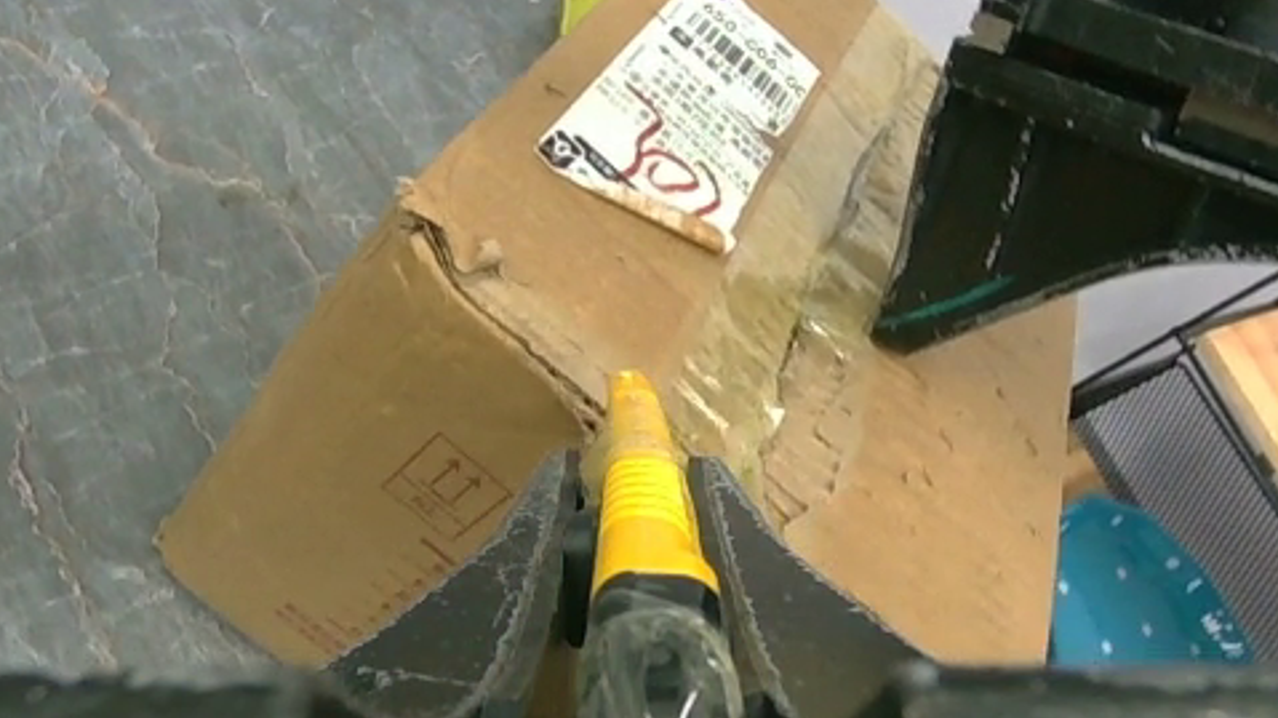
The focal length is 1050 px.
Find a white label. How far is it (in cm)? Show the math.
Position in the image: (676, 126)
Opposite edges: (619, 57), (756, 183)
Span in the image = √((756 - 619)² + (183 - 57)²) = 186 px
True span ≈ 5.0 cm
Distance from the camera = focal length × true span / span in the image = 1050 × 5.0 / 186 = 28.2 cm
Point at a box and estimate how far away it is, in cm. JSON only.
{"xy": [457, 353], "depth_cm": 21.4}
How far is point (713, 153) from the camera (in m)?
0.279
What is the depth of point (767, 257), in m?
0.270
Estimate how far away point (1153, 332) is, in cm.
71.6
